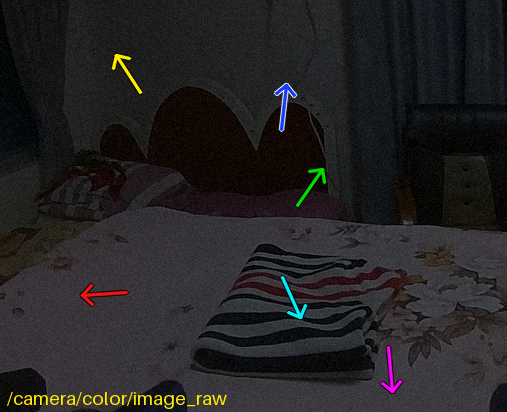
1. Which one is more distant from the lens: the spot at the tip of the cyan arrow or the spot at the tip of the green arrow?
The spot at the tip of the green arrow
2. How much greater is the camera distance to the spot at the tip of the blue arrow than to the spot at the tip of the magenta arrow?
1.70 meters
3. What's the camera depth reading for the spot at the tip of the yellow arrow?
2.54 meters
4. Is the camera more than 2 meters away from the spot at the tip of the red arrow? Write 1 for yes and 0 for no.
0
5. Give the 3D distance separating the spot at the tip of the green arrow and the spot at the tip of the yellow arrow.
1.38 meters
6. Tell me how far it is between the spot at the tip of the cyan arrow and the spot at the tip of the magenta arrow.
0.15 meters
